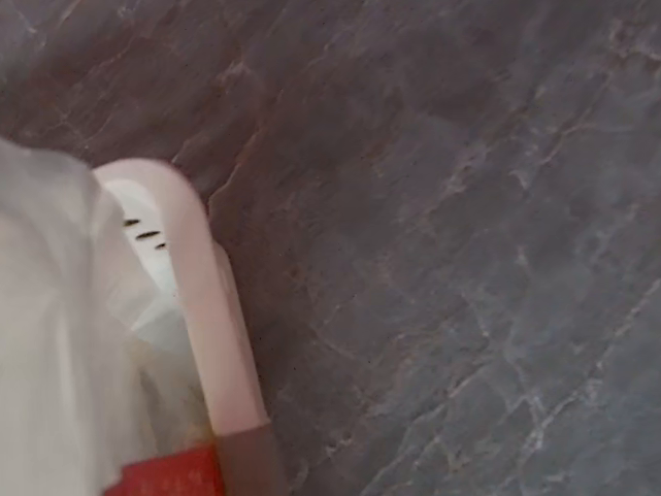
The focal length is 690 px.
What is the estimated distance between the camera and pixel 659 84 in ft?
0.76

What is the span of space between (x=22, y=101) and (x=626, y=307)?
215 mm

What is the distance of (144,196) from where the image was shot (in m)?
0.17

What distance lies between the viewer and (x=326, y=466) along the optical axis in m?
0.23

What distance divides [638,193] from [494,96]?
46 millimetres

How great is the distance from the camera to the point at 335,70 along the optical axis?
9.63 inches

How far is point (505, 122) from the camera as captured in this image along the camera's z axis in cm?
23.6

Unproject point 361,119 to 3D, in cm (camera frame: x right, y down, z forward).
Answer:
(0.7, -3.9, 24.2)

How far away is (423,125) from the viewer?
0.24 metres

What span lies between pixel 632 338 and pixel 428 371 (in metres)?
0.05

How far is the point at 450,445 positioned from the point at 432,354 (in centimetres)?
2.6

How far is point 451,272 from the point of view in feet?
0.76

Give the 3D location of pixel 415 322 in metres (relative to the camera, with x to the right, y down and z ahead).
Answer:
(0.023, 0.022, 0.232)

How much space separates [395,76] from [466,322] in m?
0.08

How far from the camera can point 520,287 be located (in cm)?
23.0

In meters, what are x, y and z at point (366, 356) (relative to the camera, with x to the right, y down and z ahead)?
(0.009, 0.032, 0.232)

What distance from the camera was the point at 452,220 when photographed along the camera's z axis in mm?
234
